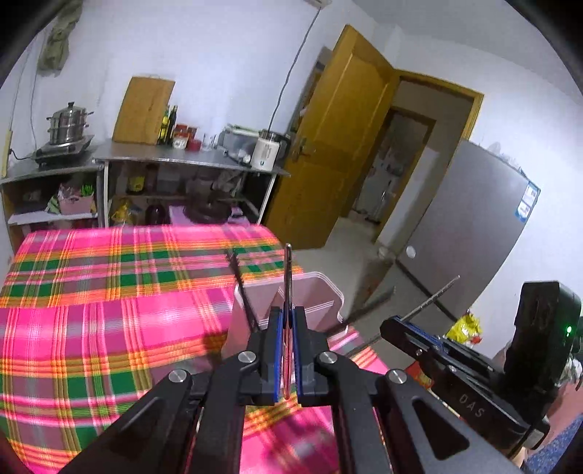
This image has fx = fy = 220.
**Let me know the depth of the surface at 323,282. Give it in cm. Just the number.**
34.1

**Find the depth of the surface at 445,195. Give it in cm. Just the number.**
87.2

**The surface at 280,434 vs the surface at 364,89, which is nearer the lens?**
surface at 280,434

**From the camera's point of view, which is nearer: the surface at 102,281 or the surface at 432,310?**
surface at 102,281

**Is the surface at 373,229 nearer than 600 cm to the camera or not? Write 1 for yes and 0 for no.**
1

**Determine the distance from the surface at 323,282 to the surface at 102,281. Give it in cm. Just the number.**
40.6

